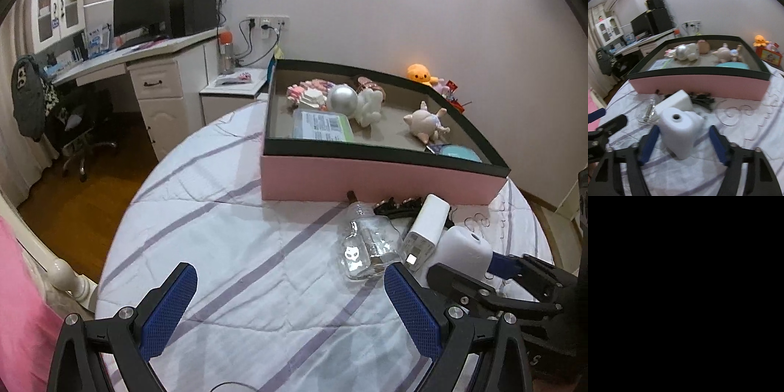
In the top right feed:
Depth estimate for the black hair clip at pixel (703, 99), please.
The depth is 0.149 m.
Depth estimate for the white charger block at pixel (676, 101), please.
The depth is 0.124 m.
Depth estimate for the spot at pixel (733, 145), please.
The depth is 0.070 m.
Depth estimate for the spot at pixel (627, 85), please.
The depth is 0.253 m.
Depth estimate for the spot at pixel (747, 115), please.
The depth is 0.122 m.
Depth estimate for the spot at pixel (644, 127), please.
The depth is 0.146 m.
